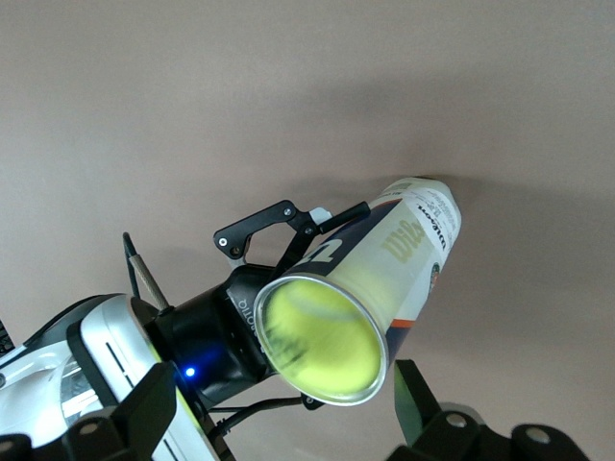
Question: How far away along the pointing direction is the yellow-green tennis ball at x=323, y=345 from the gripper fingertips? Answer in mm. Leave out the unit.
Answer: 34

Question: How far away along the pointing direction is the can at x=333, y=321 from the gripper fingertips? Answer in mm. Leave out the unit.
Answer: 32

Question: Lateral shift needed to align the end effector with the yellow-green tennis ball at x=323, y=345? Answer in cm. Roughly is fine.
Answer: right by 2

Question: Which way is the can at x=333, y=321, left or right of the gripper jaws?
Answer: right

